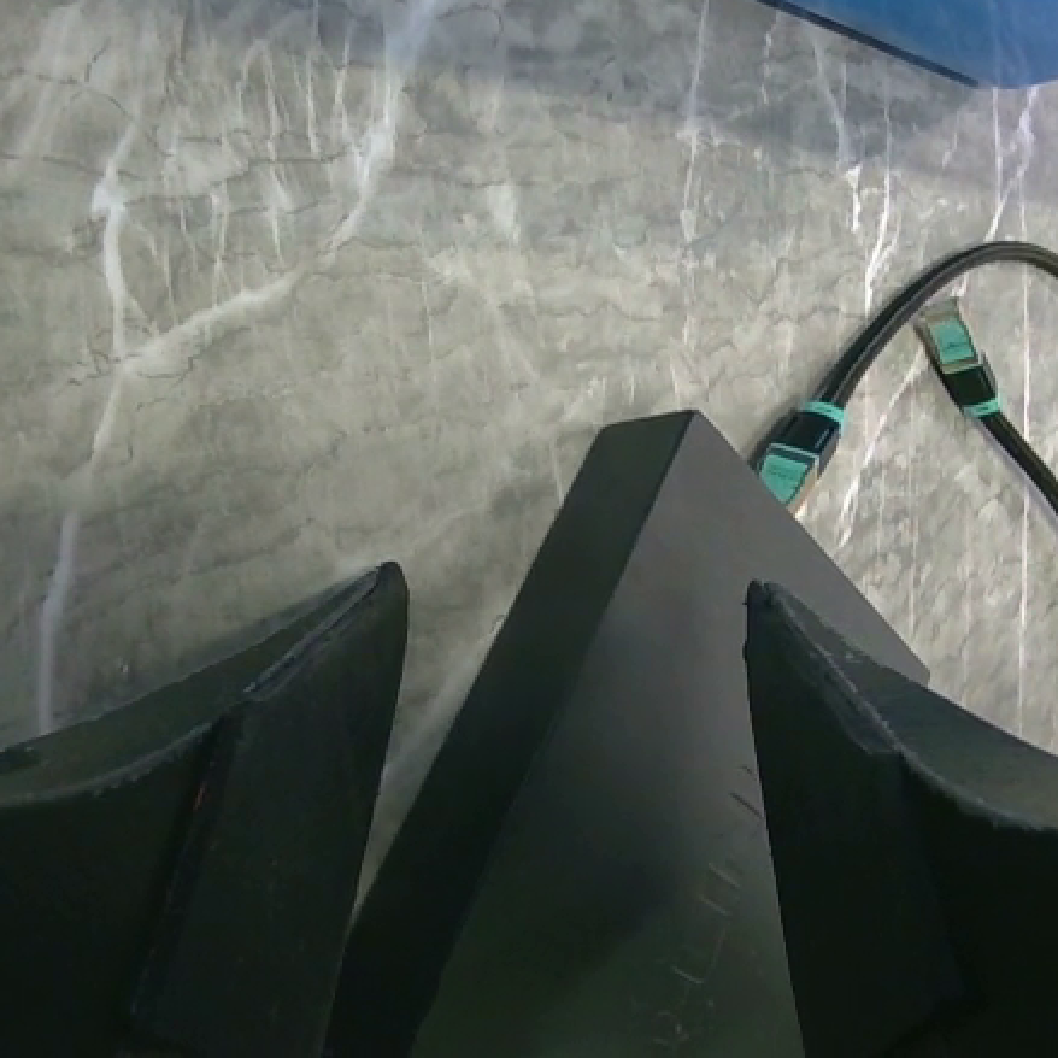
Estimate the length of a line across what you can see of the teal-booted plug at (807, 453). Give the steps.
True size ~ 1.4 cm
Edges: (777, 433), (825, 465)
Apparent size = sqrt((825 - 777)**2 + (465 - 433)**2) = 58 px
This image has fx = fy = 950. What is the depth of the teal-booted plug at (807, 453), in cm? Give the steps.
Depth = focal length * true size / apparent size = 950 * 1.4 / 58 = 22.9 cm
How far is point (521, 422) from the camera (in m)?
0.177
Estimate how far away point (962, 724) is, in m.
0.089
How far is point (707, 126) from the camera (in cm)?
22.5
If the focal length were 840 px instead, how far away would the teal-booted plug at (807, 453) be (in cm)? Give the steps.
Depth = focal length * true size / apparent size = 840 * 1.4 / 58 = 20.3 cm
